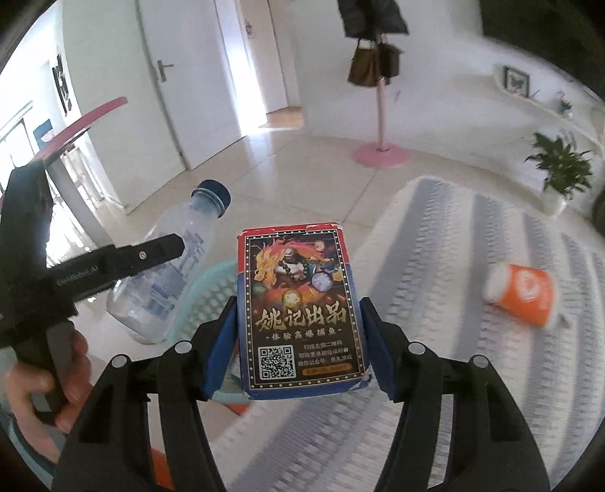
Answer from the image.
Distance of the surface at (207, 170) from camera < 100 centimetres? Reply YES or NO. NO.
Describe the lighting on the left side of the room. It is very bright, with strong light coming in and washing out parts of the view.
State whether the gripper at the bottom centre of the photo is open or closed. Closed around an object
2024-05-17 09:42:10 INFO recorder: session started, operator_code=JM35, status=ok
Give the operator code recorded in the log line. The operator code is JM35.
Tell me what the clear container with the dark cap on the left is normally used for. It is a bottle, normally used for holding a drink such as water.
